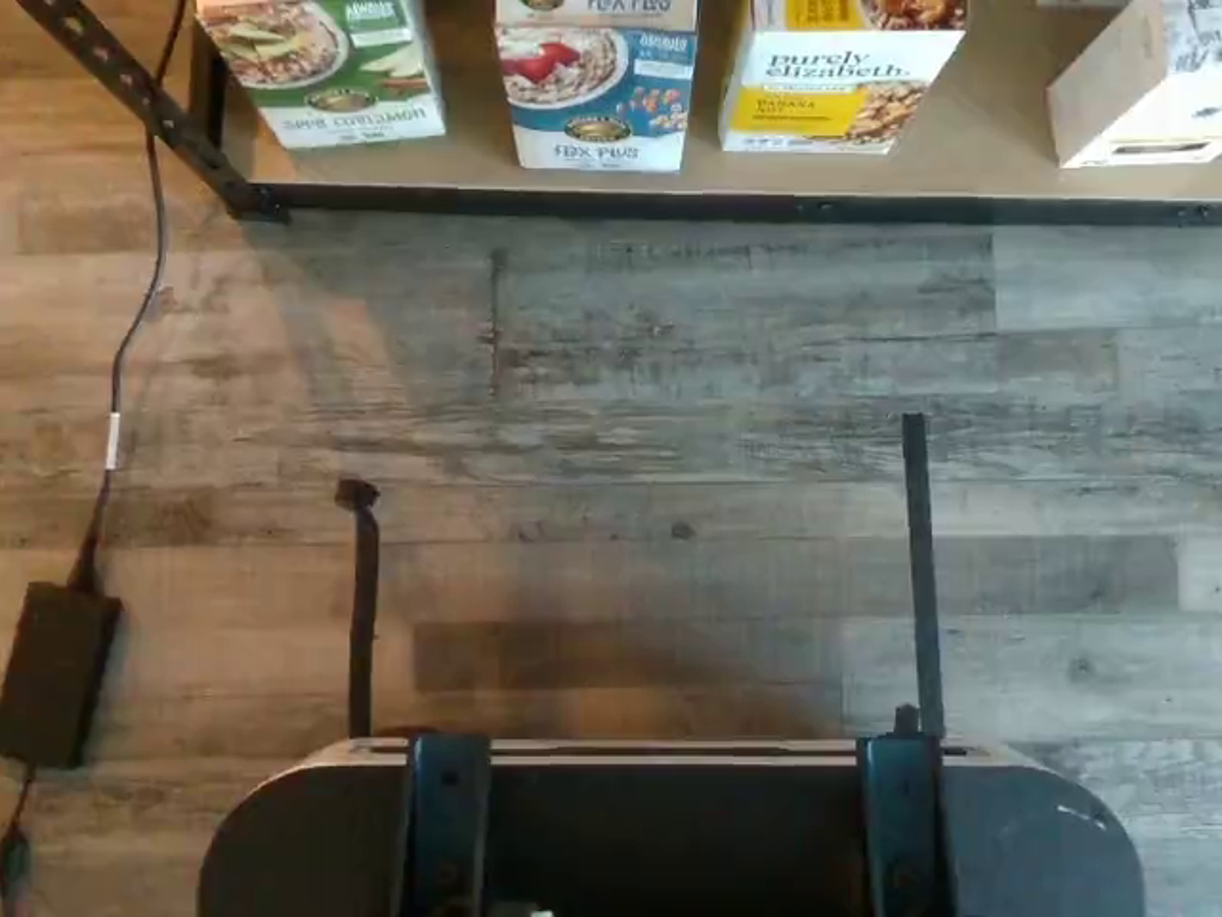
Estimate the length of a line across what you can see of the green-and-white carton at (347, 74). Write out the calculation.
True size ~ 13.4 cm
Edges: (233, 74), (436, 74)
Apparent size = 436 - 233 = 203 px
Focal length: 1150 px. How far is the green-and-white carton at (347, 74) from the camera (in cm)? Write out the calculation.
Depth = focal length * true size / apparent size = 1150 * 13.4 / 203 = 75.9 cm
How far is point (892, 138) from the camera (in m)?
0.866
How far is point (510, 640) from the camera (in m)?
0.944
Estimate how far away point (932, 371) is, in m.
0.962
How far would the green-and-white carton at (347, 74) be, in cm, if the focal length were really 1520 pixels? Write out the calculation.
Depth = focal length * true size / apparent size = 1520 * 13.4 / 203 = 100.3 cm
